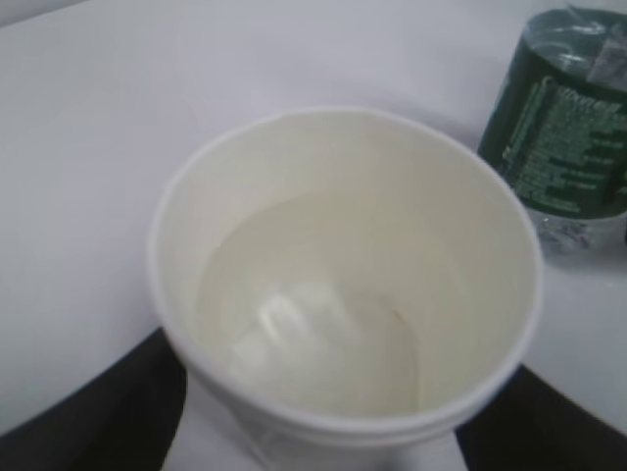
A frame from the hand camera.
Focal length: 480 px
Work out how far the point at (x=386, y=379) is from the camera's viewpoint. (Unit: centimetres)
Estimated at 14.4cm.

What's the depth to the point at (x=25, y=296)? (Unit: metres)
Looks like 0.168m.

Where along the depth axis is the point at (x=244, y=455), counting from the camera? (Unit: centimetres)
Approximately 13.7cm.

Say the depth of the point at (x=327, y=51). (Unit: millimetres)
Roughly 294mm.

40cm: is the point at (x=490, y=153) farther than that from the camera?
no

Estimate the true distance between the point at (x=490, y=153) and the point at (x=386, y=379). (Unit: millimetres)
Roughly 93mm in a straight line.

